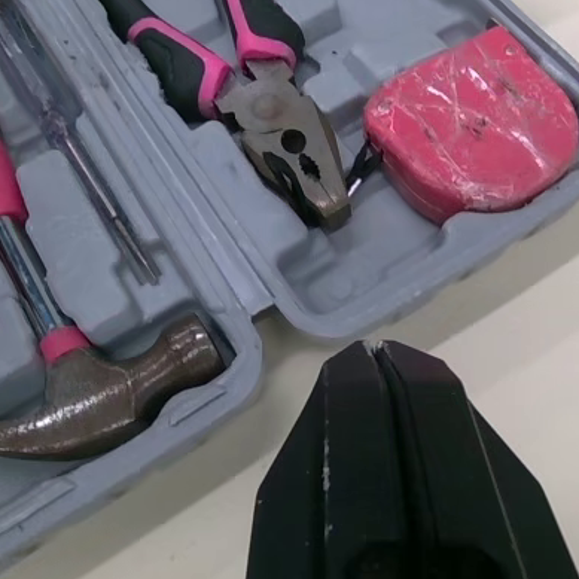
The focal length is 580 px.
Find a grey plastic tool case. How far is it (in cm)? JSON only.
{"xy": [375, 12], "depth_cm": 20.3}
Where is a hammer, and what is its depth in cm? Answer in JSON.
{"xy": [100, 405], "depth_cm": 14.3}
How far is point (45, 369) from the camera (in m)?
0.154
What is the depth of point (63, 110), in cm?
18.3
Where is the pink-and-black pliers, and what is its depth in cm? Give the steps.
Location: (289, 142)
Edges: (179, 113), (297, 25)
Apparent span = sqrt((297 - 179)^2 + (113 - 25)^2) = 147 px
Actual span: about 4.7 cm
Depth = focal length * actual span / apparent span = 580 * 4.7 / 147 = 18.5 cm
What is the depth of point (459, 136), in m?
0.165
